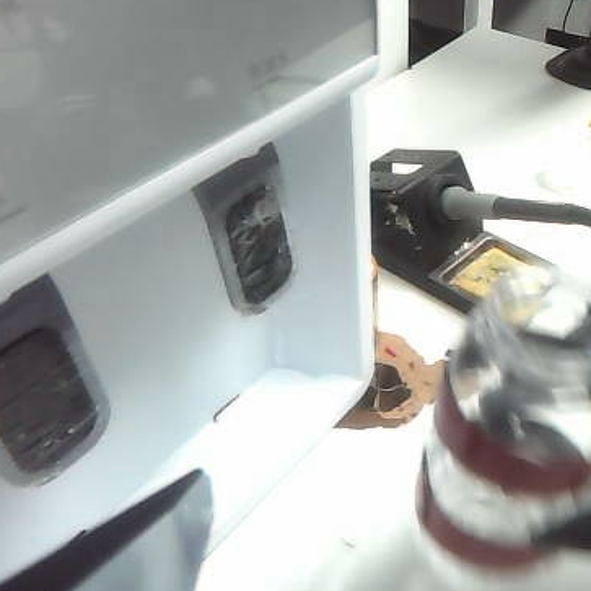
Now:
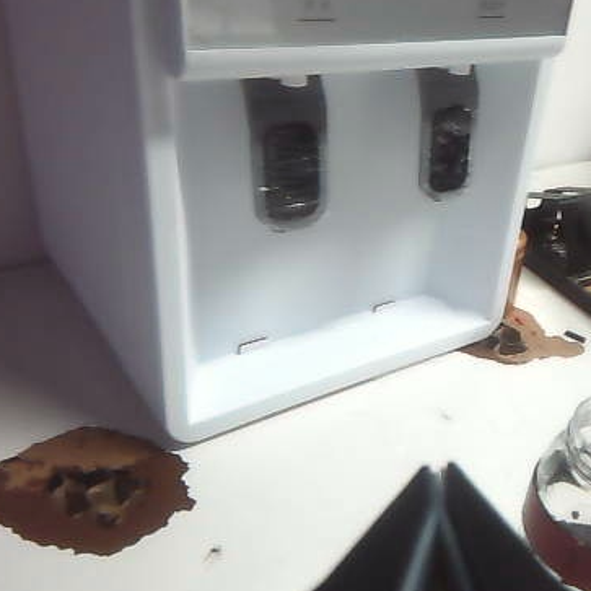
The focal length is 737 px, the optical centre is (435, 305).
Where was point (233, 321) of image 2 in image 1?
[36, 538]
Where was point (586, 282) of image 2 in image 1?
[451, 272]
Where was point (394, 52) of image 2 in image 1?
[141, 200]
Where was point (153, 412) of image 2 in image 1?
out of view
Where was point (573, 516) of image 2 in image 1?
out of view
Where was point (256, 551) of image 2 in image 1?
out of view
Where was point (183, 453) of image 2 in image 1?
out of view
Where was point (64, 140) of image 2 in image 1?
out of view
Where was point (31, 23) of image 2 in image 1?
out of view
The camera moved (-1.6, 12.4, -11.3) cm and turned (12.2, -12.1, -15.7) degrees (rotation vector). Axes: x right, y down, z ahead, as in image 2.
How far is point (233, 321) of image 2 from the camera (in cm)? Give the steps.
In image 1: (36, 538)
Lens distortion: small
Corrected for the turn = (36, 538) rotated by (-12.2, 12.1, 15.7) degrees = (130, 593)
Disparity in y = 593 - 321 = 272 px
Pixels from centre = 593 - 305 = 288 px
Depth = (focal length × move down - pixels from centre × move ahead) / disparity = (737 × 12.4 - 288 × (-11.3)) / 272 = (9138.8 - (-3254.4)) / 272 = 12393.2 / 272 = 45.6 cm
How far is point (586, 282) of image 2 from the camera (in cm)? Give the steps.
In image 1: (451, 272)
Lens distortion: small
Corrected for the turn = (451, 272) rotated by (-12.2, 12.1, 15.7) degrees = (596, 458)
Disparity in y = 458 - 282 = 176 px
Pixels from centre = 458 - 305 = 153 px
Depth = (focal length × move down - pixels from centre × move ahead) / disparity = (737 × 12.4 - 153 × (-11.3)) / 176 = (9138.8 - (-1728.9)) / 176 = 10867.7 / 176 = 61.7 cm
